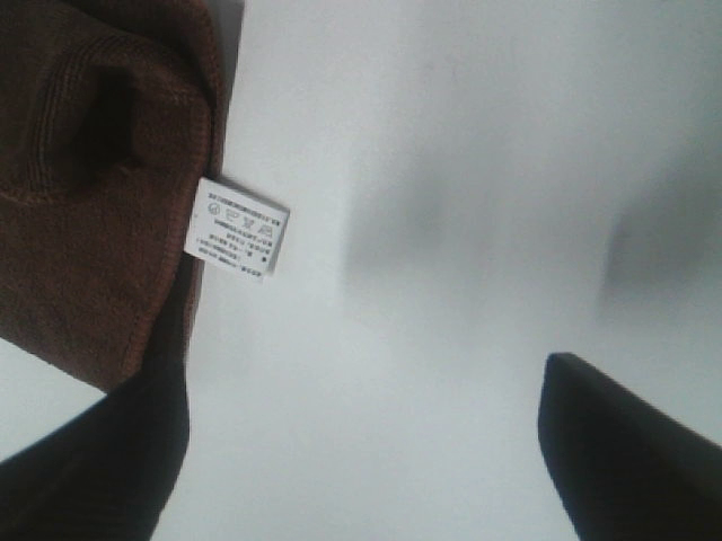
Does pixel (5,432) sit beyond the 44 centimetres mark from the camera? No
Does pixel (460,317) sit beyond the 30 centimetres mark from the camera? No
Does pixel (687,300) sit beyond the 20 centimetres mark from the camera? No
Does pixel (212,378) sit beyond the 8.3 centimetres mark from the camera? Yes
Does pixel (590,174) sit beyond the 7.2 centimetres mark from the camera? Yes
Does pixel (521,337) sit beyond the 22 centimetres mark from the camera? No
